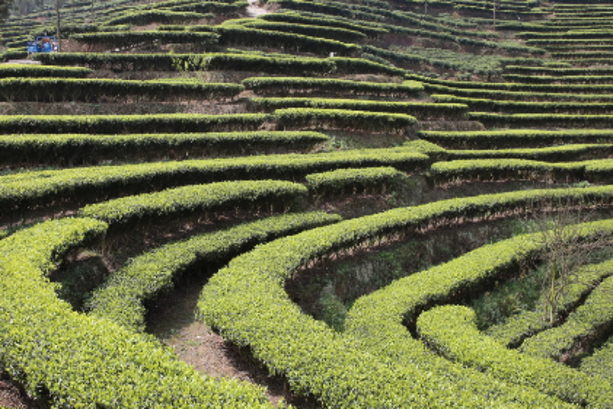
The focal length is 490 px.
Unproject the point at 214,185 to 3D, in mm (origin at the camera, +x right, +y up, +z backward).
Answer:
(-3453, 737, -18471)

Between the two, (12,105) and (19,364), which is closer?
(19,364)

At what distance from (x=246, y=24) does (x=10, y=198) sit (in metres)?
30.0

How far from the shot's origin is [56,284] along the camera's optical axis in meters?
10.9

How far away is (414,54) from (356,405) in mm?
46710

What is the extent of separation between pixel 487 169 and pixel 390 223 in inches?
414

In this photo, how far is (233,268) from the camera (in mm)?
14236

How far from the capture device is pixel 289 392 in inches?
398

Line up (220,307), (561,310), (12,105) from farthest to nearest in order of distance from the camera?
(12,105) > (561,310) > (220,307)

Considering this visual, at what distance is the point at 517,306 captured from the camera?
1791cm

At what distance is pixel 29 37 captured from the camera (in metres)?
52.1

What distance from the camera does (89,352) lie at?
8071mm

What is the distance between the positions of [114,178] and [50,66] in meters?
16.1

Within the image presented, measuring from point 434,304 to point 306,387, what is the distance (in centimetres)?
771

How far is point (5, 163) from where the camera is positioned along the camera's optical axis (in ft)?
61.5

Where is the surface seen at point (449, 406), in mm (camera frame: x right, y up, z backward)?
(2365, -3331, -8215)

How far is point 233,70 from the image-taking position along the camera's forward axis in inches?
1299

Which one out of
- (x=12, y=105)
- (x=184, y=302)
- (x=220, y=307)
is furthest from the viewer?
(x=12, y=105)

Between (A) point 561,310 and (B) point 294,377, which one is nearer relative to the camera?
(B) point 294,377

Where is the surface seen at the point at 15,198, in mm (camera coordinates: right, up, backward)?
(-8754, 198, -14892)

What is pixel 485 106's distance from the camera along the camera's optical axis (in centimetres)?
3855

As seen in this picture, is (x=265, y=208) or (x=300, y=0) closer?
(x=265, y=208)

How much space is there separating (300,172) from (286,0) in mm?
36590
